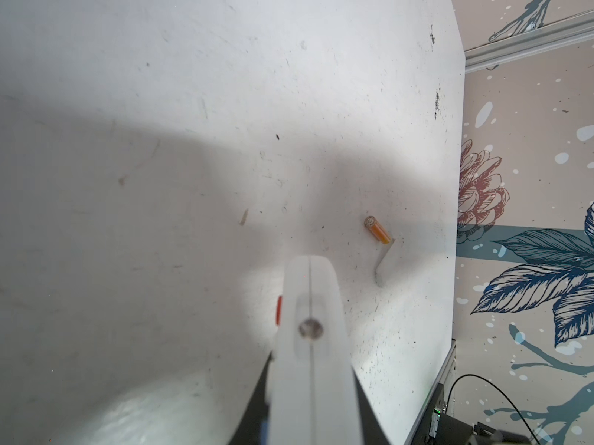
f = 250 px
> Determine the distance from the point at column 35, row 346 to the point at column 524, row 293. Answer in cm. No need to be exact. Number only.
82
> What is the depth value of the loose battery at column 377, row 231? Answer in cm. No need to be exact. Number only.
23
> Need the farther of the point at column 224, row 43 and the point at column 35, row 346 from the camera.
point at column 224, row 43
> Tell me how far into the scene the point at column 203, row 189 sits, measured from the camera. Answer in cm. No need to be exact. Number only.
11
> Relative to the camera, is the point at column 196, row 348 nearer than the point at column 524, row 293?
yes
> How much distance separates the camera from the point at column 253, row 257? Answer in cm. No need to be exact. Number only.
13
> camera to the point at column 478, row 285 distance pls
Answer in cm. No need to be exact. Number only.
65
